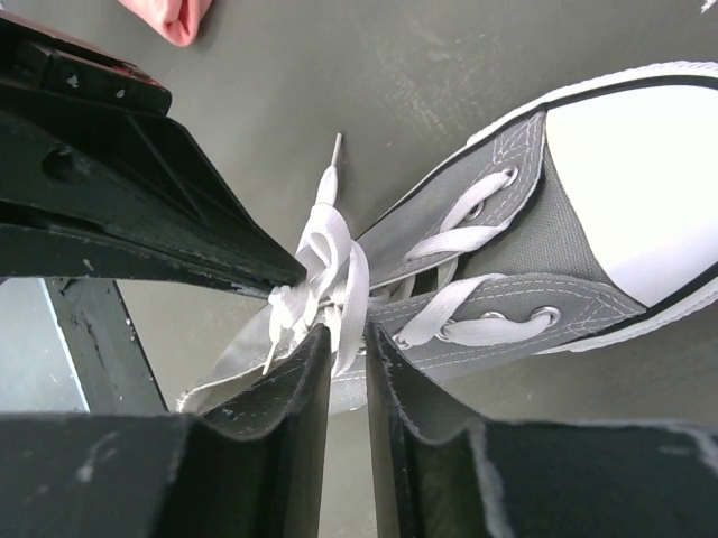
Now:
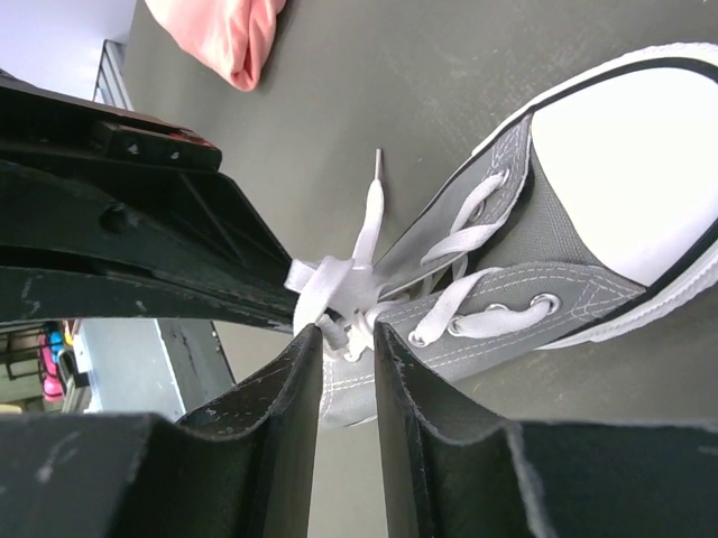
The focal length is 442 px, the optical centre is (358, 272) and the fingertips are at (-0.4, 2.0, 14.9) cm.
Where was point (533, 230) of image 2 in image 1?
[539, 238]
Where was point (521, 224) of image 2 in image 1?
[522, 229]
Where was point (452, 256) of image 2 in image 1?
[446, 255]
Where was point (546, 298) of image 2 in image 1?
[548, 311]
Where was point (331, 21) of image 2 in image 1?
out of view
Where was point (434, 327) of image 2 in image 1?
[422, 330]
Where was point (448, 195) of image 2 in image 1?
[433, 188]
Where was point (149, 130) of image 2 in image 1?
[89, 60]
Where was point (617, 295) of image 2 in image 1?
[618, 313]
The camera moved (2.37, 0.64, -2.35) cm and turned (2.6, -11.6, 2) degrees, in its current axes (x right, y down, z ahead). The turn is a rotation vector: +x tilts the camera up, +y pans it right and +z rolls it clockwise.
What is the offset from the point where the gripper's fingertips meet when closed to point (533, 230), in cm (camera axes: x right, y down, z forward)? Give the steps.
Same point in image 1: (539, 238)
Lens distortion: small
Without the rotation = (539, 238) rotated by (-2.6, 11.6, -2) degrees = (653, 247)
Shift in x = 653 − 533 = 120 px
Pixels from centre = 653 − 358 = 295 px
Depth = (focal length × move right − pixels from centre × move ahead) / shift = (442 × 2.37 − 295 × (-2.35)) / 120 = (1047.54 − (-693.25)) / 120 = 1740.79 / 120 = 14.5 cm
Right of the camera = (x − centre x) × depth / focal length = (533 − 358) × 14.5 / 442 = 5.7 cm
Down from the camera = (y − centre y) × depth / focal length = (230 − 272) × 14.5 / 442 = -1.4 cm
From the fingertips = (right, down, depth) − fingertips = (5.7, -1.4, 14.5) − (-0.4, 2.0, 14.9) = (6.1, -3.4, -0.4) cm
Would the fingertips close on that exact spot? no
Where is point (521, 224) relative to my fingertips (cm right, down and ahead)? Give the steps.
Same point in image 1: (522, 229)
Lens distortion: small
Without the rotation = (522, 229) rotated by (-2.6, 11.6, -2) degrees = (631, 238)
Shift in x = 631 − 521 = 110 px
Pixels from centre = 631 − 358 = 273 px
Depth = (focal length × move right − pixels from centre × move ahead) / shift = (442 × 2.37 − 273 × (-2.35)) / 110 = (1047.54 − (-641.55)) / 110 = 1689.09 / 110 = 15.4 cm
Right of the camera = (x − centre x) × depth / focal length = (521 − 358) × 15.4 / 442 = 5.7 cm
Down from the camera = (y − centre y) × depth / focal length = (224 − 272) × 15.4 / 442 = -1.7 cm
From the fingertips = (right, down, depth) − fingertips = (5.7, -1.7, 15.4) − (-0.4, 2.0, 14.9) = (6.1, -3.7, 0.5) cm
Would the fingertips close on that exact spot? no
